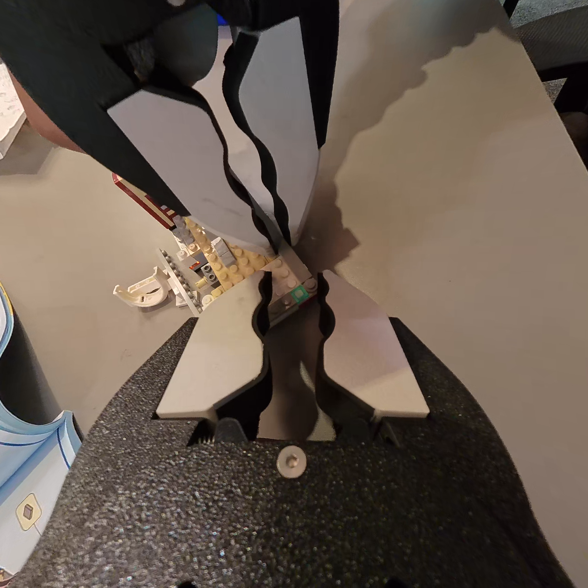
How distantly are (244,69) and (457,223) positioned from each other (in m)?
0.15

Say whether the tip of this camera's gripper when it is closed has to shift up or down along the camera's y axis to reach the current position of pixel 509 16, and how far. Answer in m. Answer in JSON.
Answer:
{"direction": "up", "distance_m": 0.589}

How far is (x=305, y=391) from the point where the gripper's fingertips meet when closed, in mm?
67

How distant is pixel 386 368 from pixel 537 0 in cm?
238.3

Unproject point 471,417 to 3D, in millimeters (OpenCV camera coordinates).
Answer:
(44, 31, 61)

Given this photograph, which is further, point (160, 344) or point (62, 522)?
point (160, 344)

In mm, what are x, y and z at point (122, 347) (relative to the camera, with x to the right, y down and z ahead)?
(-121, 38, 174)

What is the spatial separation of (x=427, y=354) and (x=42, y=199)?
348 mm

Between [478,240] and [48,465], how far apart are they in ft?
0.97

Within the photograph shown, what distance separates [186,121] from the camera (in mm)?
81

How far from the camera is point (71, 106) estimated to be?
68 millimetres

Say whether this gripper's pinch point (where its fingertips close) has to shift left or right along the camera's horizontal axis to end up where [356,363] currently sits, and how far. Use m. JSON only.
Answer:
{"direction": "right", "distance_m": 0.020}

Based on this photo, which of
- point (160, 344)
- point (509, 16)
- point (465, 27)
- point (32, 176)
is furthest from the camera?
point (509, 16)

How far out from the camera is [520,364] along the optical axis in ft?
0.43

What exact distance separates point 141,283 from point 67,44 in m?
0.14

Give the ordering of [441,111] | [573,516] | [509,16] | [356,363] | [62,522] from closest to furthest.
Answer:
[62,522] < [356,363] < [573,516] < [441,111] < [509,16]

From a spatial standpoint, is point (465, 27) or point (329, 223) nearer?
point (329, 223)

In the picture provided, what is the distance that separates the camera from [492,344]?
13.6 cm

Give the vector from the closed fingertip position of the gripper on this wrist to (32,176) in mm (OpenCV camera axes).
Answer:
(-268, -111, 110)

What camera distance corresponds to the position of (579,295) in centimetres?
13.6

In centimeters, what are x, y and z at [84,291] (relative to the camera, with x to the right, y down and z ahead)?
(-16.6, -0.2, 19.5)

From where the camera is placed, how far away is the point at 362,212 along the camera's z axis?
0.18 metres

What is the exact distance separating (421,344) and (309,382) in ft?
0.26

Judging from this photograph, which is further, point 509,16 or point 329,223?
point 509,16

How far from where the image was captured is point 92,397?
165 millimetres

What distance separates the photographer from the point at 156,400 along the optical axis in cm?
6.5

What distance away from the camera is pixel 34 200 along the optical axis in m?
0.24
